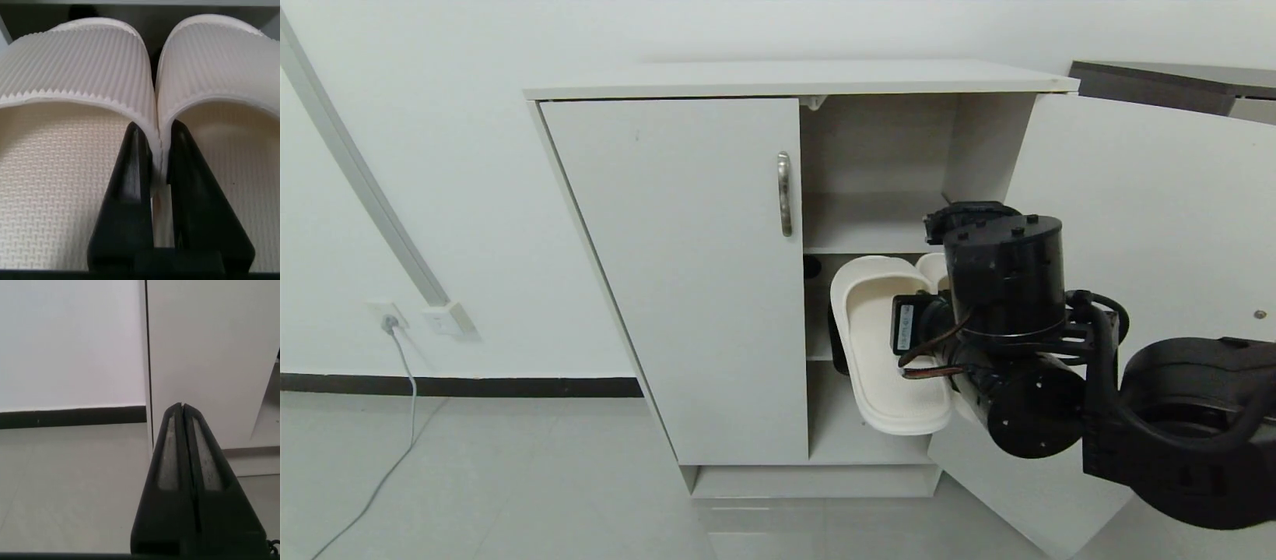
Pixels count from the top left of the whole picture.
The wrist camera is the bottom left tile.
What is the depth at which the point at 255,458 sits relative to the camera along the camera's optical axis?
0.739 meters

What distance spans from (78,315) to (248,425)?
520 millimetres

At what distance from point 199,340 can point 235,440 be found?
29.2 centimetres

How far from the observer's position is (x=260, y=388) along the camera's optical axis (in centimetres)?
51.6

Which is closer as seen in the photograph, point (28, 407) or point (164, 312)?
point (164, 312)

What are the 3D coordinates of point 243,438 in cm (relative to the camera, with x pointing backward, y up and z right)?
(-61.7, -4.6, 25.9)

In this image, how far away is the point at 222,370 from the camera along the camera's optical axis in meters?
0.485

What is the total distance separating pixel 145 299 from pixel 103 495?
52.8 cm

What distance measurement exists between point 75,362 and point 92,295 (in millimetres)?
200

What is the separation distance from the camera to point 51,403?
88.1 centimetres

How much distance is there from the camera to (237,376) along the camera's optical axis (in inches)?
19.51

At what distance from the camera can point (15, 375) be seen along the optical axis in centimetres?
81.4

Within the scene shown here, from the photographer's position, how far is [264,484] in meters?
0.711

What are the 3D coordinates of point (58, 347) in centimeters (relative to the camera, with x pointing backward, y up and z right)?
(-75.4, 20.7, -23.0)

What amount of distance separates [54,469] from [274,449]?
678 mm

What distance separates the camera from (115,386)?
2.760 feet

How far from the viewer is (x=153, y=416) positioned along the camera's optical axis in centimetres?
54.9

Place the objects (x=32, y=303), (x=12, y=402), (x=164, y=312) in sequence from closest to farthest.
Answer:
(x=164, y=312)
(x=32, y=303)
(x=12, y=402)

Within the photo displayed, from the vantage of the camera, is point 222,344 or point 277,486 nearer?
point 222,344

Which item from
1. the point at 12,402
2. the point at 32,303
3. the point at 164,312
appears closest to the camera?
the point at 164,312

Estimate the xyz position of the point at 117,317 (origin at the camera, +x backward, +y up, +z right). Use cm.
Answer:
(-70.0, 27.5, -6.1)

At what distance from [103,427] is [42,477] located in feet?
0.826

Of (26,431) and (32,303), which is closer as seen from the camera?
(32,303)
